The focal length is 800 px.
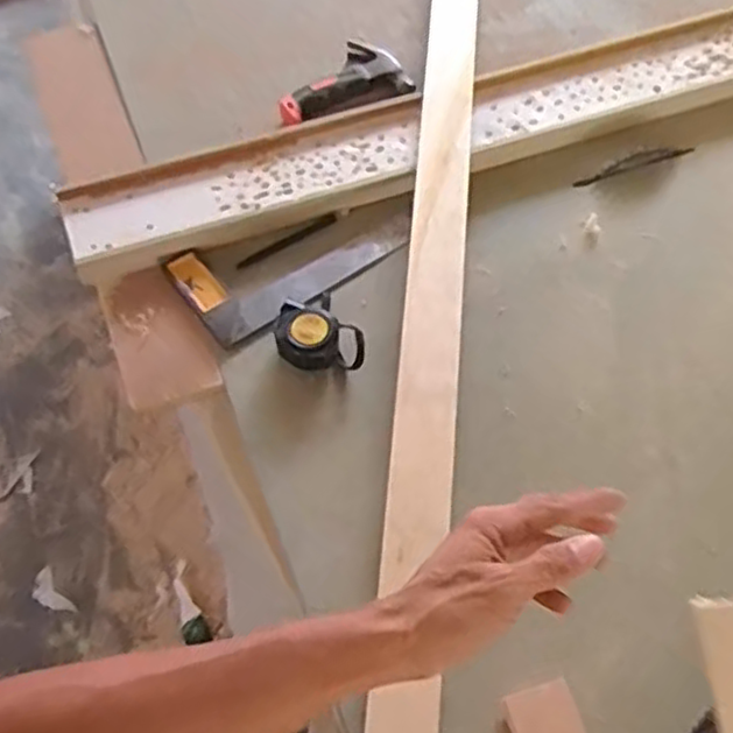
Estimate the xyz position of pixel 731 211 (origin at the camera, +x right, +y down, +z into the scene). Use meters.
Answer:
(0.393, -0.166, 0.867)

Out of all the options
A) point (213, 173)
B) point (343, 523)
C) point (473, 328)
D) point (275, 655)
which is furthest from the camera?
point (213, 173)

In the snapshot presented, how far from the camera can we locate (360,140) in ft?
2.980

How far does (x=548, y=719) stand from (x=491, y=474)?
20.6 cm

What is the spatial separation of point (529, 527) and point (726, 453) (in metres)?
0.362

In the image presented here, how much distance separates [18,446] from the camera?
156.1 cm

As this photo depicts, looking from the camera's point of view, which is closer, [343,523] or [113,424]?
[343,523]

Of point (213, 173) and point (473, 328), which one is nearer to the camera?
point (473, 328)

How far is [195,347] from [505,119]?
436mm

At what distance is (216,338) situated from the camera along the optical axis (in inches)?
31.15

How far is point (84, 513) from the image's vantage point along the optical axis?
1.484 m

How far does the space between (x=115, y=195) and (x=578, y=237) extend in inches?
19.31

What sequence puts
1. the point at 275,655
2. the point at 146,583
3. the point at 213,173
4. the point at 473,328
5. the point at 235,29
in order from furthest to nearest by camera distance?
the point at 146,583, the point at 235,29, the point at 213,173, the point at 473,328, the point at 275,655

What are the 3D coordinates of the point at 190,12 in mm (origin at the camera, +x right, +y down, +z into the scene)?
(-209, -420, 976)

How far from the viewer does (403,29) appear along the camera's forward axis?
3.363 feet

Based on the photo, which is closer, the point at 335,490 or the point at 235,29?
the point at 335,490

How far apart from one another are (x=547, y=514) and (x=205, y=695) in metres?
0.215

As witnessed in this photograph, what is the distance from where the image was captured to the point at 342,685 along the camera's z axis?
418 millimetres

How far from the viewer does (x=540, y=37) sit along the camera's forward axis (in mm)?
1002

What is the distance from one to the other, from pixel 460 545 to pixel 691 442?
1.290 feet

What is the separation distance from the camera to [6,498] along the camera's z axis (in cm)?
150.9

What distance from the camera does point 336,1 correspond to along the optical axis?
1035 mm

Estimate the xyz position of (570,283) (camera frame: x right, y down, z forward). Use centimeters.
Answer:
(21.0, -8.5, 83.0)
